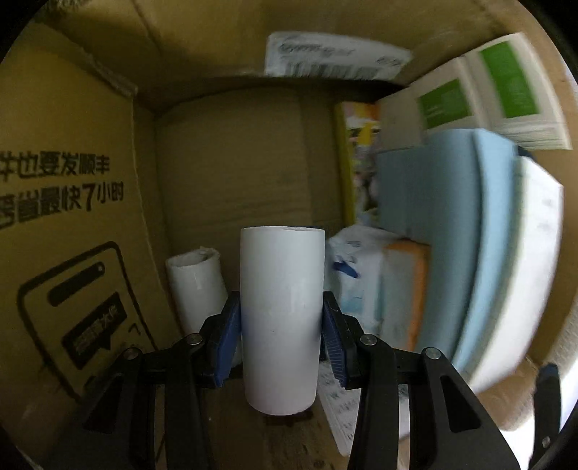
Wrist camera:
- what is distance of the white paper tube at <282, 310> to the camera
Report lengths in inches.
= 4
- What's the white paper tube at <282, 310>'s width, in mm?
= 39
